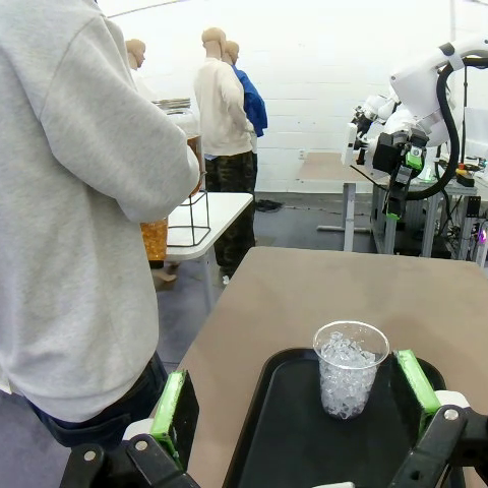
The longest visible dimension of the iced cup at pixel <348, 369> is 118 mm.
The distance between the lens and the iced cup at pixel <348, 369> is 388 mm.
